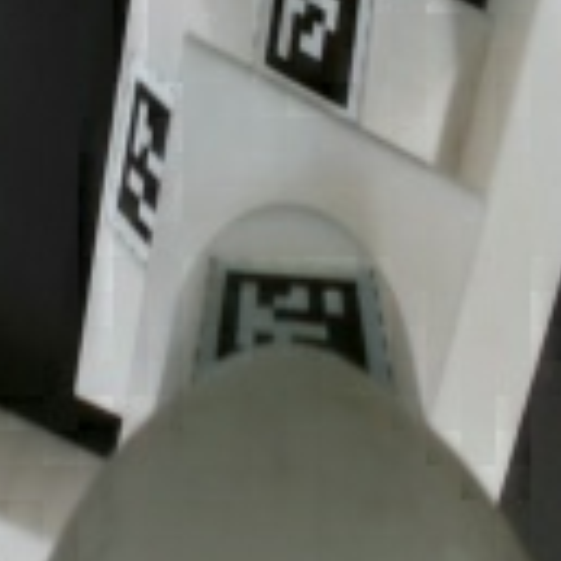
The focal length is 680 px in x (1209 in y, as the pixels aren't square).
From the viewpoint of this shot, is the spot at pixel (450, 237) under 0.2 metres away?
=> Yes.
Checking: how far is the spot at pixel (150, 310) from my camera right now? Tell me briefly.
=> The depth is 0.124 metres.
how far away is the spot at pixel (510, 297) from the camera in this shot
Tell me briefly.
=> It's 0.162 metres away.
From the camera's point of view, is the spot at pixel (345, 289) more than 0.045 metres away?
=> Yes.
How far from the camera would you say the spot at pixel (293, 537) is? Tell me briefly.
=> 0.065 metres, roughly.
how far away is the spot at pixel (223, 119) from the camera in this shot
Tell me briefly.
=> Depth: 0.117 metres.
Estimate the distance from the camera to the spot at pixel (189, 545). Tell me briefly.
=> About 0.065 metres from the camera.
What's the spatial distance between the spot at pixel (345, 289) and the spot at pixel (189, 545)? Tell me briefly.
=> Estimated: 0.046 metres.
